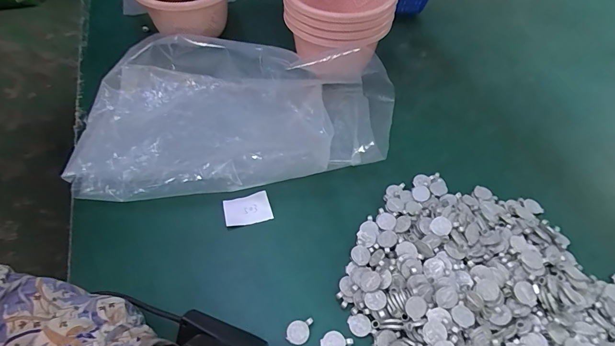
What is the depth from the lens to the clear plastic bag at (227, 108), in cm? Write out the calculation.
Edge pixels: (87, 114), (389, 131)
True size across the view ≈ 38.2 cm
Size in pixels = √((389 - 87)² + (131 - 114)²) = 302 px
Focal length ≈ 360 px
Depth = focal length × true size / size in pixels = 360 × 38.2 / 302 = 45.5 cm
